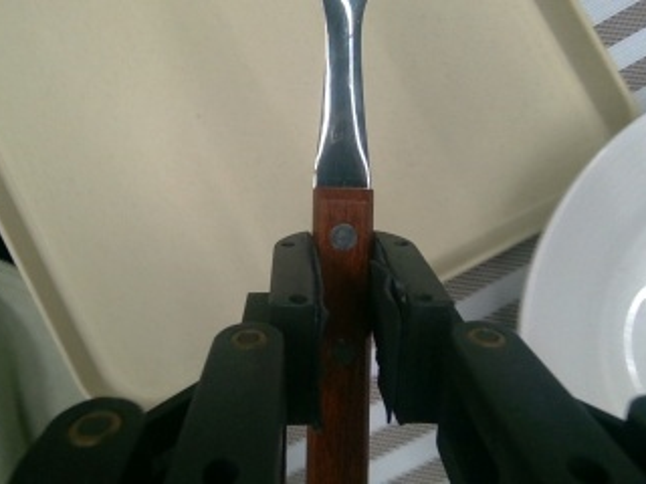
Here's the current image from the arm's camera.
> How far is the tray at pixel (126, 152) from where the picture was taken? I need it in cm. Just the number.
20.4
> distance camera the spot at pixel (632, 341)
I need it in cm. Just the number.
19.5
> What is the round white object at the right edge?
Plate
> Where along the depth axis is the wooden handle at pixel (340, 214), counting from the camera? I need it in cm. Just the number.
9.3
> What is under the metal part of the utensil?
A cream-coloured tray is under the metal part of the utensil.
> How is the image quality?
The image is somewhat soft and grainy, but the main objects are clear enough to make out.
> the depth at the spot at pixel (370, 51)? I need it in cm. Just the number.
20.2
